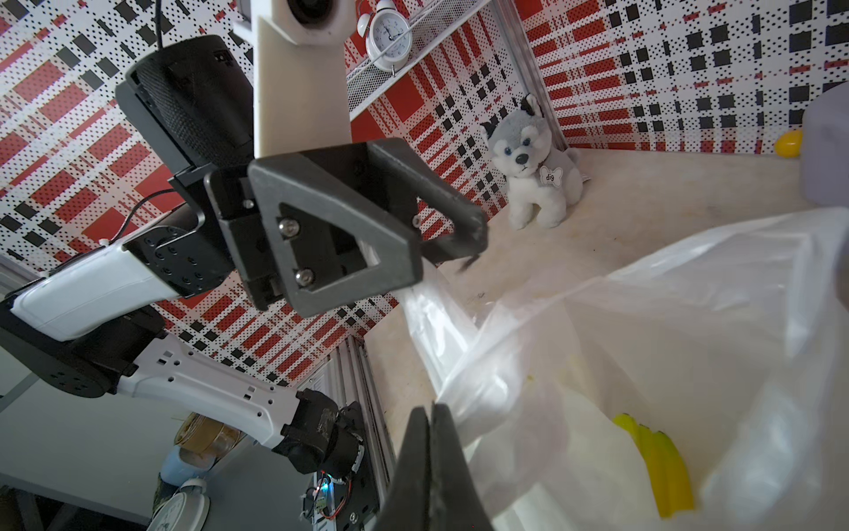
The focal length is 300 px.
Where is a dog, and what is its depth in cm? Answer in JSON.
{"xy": [532, 155], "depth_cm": 53.8}
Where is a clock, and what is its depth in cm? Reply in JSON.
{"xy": [389, 32], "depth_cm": 52.5}
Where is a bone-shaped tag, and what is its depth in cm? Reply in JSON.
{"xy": [551, 176], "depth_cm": 57.1}
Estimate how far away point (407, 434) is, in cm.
7.9
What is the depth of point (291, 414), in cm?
41.7
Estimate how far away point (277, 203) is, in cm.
12.1
